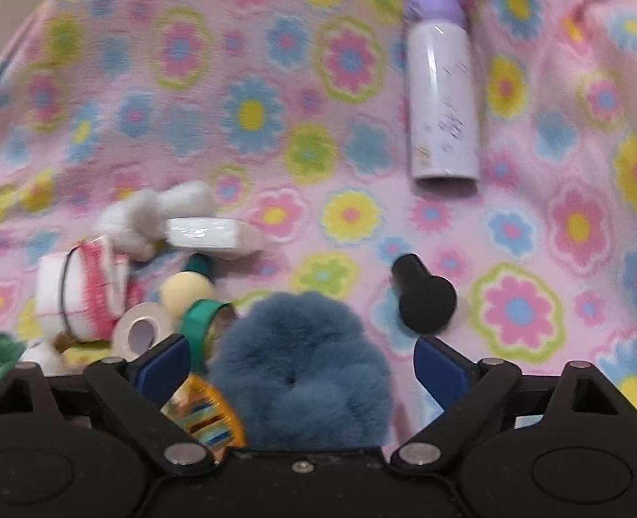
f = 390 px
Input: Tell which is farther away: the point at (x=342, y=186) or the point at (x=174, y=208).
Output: The point at (x=342, y=186)
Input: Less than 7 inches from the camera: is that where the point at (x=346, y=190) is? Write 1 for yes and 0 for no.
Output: 0
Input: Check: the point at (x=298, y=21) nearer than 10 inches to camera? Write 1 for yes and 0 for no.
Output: 0
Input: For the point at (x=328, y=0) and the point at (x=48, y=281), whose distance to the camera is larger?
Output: The point at (x=328, y=0)
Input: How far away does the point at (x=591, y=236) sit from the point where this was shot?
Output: 9.6 inches
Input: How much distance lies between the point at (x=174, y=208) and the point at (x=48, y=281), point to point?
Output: 4.6 inches
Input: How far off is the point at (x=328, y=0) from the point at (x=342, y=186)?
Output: 7.1 inches
